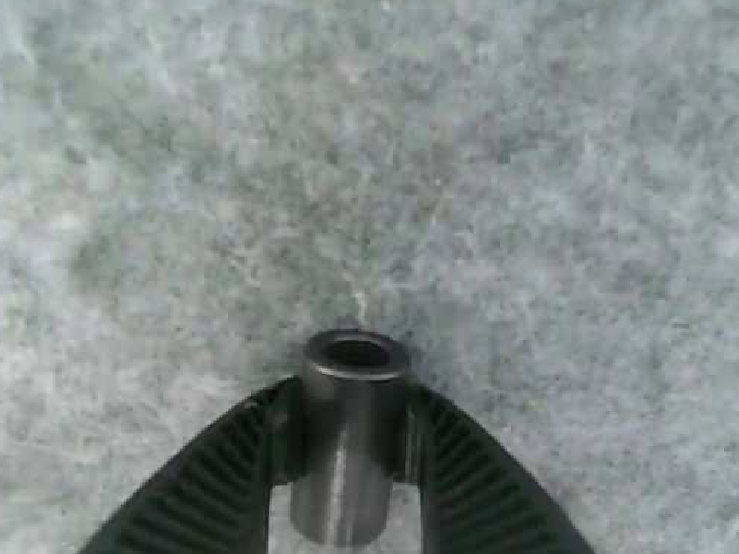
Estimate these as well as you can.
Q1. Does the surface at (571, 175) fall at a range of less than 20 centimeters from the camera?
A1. yes

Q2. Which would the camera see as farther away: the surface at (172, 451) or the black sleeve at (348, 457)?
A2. the surface at (172, 451)

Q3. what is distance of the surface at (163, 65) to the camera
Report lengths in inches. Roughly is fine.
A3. 4 inches

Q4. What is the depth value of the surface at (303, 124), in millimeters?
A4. 112 millimeters

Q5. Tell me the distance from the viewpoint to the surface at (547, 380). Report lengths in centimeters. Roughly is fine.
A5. 12 centimeters

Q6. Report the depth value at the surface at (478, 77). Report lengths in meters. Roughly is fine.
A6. 0.11 meters

